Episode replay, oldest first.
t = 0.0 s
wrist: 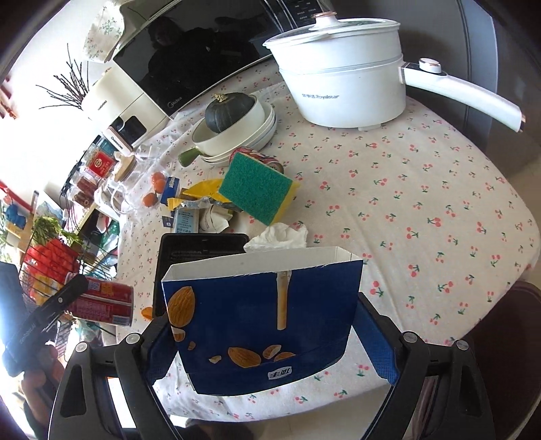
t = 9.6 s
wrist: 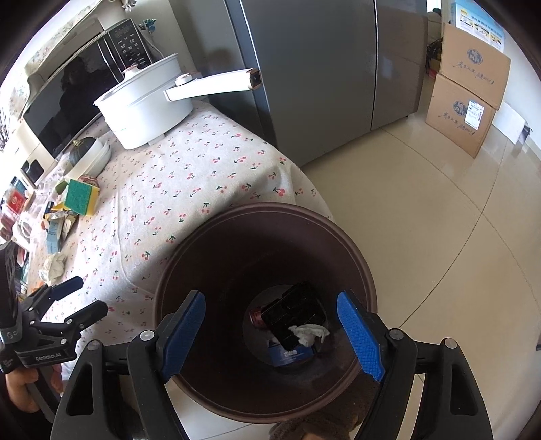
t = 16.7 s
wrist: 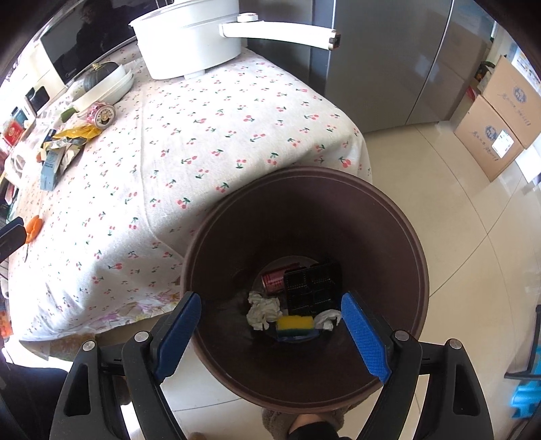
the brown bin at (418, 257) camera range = 7.4 in
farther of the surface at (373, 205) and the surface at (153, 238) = the surface at (373, 205)
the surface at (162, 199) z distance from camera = 7.2 in
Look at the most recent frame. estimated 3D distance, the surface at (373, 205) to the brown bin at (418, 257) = 3.1 in
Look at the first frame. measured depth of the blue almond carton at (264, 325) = 3.4 in
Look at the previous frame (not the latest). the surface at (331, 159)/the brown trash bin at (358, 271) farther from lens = the surface at (331, 159)
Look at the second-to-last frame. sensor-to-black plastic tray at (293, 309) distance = 15.7 in
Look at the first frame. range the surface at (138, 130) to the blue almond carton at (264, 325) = 26.1 in
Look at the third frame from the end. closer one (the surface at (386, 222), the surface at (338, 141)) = the surface at (386, 222)
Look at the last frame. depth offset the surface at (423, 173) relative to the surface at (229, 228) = 12.6 in
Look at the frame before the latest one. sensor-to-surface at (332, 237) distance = 9.2 in
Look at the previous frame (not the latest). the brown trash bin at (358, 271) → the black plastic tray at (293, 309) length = 8.9 in
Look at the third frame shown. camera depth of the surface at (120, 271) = 7.6 in
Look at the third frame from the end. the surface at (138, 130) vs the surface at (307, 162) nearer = the surface at (307, 162)
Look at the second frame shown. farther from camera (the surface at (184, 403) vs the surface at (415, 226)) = the surface at (415, 226)
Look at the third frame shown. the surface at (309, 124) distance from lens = 8.5 in
